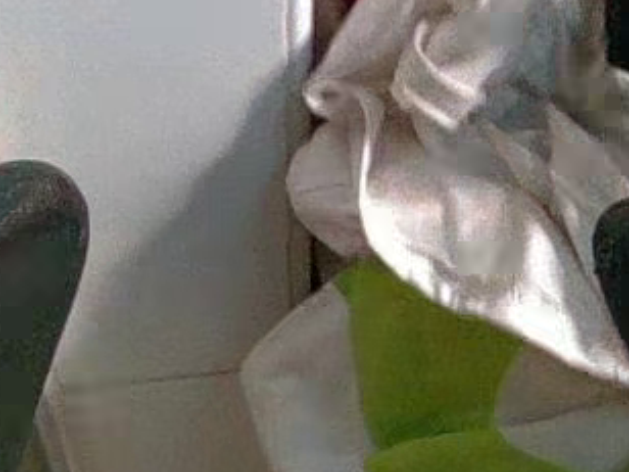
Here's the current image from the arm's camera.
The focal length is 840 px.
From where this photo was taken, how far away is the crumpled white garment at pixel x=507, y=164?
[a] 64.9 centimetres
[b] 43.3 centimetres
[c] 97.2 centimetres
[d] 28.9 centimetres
d
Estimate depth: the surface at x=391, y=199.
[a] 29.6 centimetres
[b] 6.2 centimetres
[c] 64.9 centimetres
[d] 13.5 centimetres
a
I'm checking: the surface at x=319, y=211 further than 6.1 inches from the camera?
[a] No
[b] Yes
b
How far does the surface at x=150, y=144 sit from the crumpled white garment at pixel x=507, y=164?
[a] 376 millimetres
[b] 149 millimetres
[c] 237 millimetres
b
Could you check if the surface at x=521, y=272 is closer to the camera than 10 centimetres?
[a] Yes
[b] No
b
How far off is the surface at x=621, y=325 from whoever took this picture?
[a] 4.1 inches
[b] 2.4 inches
a
